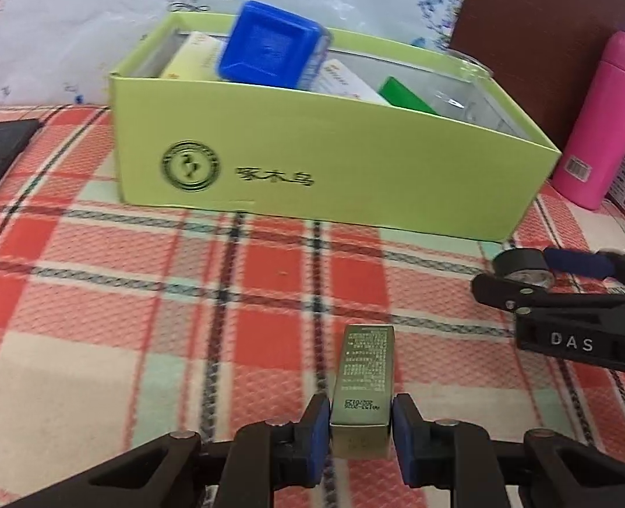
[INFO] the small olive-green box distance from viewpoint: 142 mm.
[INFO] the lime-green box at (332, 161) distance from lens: 249 mm.
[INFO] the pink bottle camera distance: 338 mm.
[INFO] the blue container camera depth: 242 mm.
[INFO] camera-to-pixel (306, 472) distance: 91 mm.
